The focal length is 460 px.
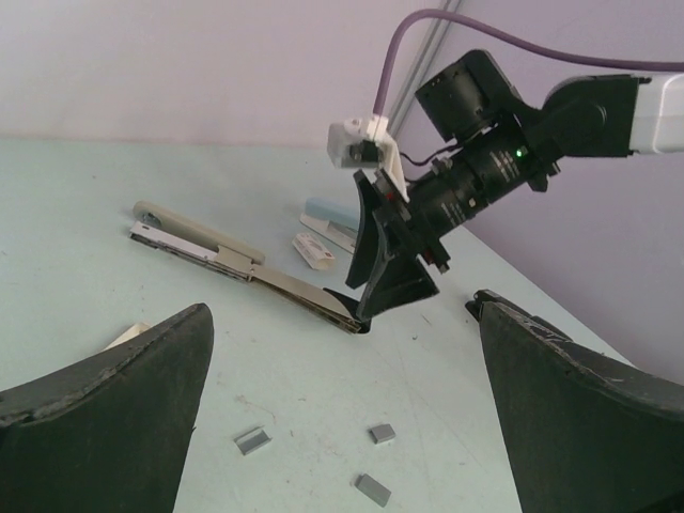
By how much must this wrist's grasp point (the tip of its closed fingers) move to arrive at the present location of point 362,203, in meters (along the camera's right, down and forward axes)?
(0.018, -0.068, 0.283)

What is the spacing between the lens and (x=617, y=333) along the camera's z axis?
78.1 cm

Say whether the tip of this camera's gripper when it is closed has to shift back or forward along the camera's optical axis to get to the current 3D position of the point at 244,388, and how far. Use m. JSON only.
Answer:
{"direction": "forward", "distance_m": 0.254}

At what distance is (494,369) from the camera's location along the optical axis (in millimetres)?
134

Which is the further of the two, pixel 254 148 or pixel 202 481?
pixel 254 148

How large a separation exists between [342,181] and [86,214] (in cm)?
44.7

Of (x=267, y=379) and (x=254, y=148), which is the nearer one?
(x=267, y=379)

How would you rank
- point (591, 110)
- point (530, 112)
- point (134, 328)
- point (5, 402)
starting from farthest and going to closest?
point (134, 328) → point (530, 112) → point (591, 110) → point (5, 402)

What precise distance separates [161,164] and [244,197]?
0.12 meters

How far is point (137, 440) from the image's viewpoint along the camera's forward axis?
9.6cm

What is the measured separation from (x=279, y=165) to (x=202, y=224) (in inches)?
9.97

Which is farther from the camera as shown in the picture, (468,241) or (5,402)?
(468,241)

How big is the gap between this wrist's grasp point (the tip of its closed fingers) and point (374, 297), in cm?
28.1

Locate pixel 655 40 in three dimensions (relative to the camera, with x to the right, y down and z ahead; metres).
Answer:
(0.476, -0.328, 0.682)

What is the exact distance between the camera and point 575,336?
721 millimetres

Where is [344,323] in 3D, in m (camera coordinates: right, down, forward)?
(0.003, 0.074, 0.508)

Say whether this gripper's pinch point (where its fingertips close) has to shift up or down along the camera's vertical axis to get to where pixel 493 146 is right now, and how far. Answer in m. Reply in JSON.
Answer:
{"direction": "up", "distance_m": 0.111}

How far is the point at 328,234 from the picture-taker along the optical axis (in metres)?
0.65

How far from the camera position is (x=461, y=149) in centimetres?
40.1

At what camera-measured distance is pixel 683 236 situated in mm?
695

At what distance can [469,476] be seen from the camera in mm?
424

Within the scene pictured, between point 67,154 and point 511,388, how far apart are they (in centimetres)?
61.3

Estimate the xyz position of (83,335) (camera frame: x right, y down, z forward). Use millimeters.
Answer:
(-215, 65, 383)

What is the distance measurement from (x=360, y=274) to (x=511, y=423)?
1.158 feet

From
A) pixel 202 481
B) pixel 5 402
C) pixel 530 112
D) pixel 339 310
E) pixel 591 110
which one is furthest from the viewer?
pixel 339 310

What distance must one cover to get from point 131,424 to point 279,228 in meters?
0.54

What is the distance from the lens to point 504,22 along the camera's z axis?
0.83 meters
